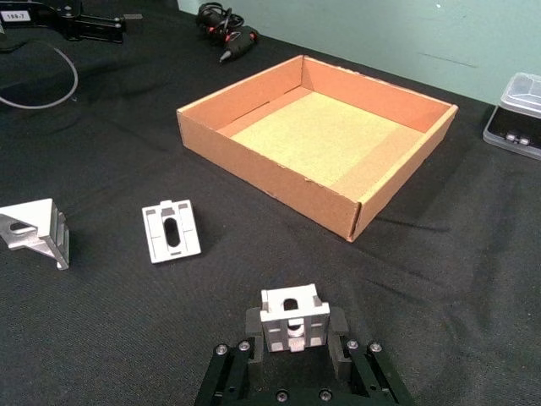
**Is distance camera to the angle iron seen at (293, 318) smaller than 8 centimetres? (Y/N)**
N.

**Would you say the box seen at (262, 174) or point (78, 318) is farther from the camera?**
The box seen at (262, 174).

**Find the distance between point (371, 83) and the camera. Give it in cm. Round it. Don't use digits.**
Thirty-nine centimetres.

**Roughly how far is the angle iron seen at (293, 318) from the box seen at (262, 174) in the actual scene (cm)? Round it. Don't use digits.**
Fifteen centimetres.

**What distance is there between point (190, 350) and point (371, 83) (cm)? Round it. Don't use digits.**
Thirty-four centimetres.

